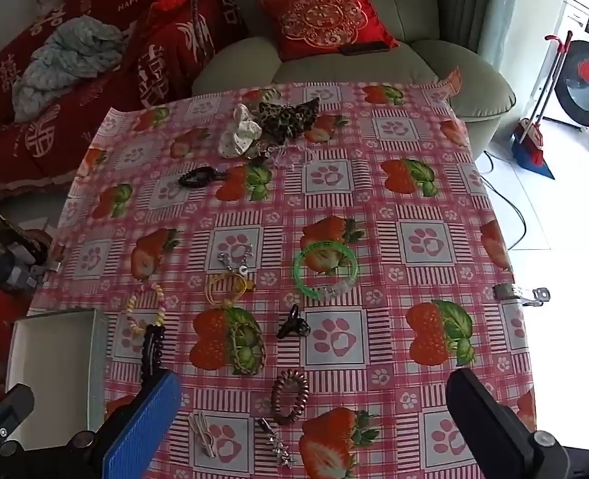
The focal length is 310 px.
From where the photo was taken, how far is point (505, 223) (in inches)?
41.50

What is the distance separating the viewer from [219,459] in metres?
0.270

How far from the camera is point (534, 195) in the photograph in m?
1.112

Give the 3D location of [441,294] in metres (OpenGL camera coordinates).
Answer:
(0.177, -0.063, -0.346)

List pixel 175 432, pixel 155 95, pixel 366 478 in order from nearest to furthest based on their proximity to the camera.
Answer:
pixel 366 478 < pixel 175 432 < pixel 155 95

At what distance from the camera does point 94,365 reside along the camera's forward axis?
0.314 m

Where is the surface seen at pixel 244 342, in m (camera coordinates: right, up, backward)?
(-0.058, -0.116, -0.340)

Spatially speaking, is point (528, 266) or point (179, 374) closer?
point (179, 374)

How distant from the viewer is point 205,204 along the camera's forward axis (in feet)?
1.518

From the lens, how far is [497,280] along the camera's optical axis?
0.350 meters

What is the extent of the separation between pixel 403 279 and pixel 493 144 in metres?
1.394

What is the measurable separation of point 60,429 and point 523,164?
1.808 metres

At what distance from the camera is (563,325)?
31.49 inches

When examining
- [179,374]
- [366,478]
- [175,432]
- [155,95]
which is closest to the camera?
[366,478]

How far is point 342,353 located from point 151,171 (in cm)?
45.4

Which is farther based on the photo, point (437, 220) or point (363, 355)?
point (437, 220)

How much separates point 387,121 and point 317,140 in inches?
5.50

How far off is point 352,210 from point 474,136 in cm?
70.4

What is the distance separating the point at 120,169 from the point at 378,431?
0.621 metres

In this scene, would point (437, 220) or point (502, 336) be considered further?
point (437, 220)

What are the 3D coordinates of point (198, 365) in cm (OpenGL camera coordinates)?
(-11.4, -14.3, -33.0)

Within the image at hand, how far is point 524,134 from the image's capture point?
3.722 feet

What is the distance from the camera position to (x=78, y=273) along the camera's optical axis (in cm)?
42.7
